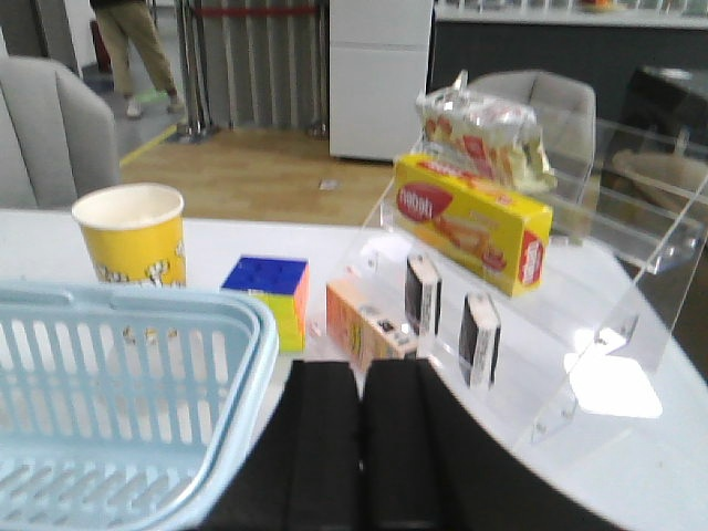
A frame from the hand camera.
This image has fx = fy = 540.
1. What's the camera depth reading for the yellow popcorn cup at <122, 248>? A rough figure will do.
590 mm.
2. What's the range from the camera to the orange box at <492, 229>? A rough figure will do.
508 mm.
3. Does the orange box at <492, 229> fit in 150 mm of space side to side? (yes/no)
Yes.
